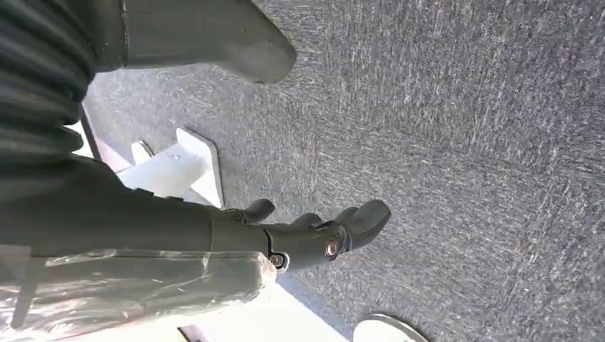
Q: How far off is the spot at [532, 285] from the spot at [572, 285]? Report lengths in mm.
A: Just about 59 millimeters.
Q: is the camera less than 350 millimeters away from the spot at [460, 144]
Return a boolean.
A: false
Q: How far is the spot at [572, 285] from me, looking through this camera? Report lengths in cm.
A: Somewhere near 52.3 centimeters.
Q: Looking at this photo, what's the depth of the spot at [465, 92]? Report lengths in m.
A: The depth is 0.524 meters.
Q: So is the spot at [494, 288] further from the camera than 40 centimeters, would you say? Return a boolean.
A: true
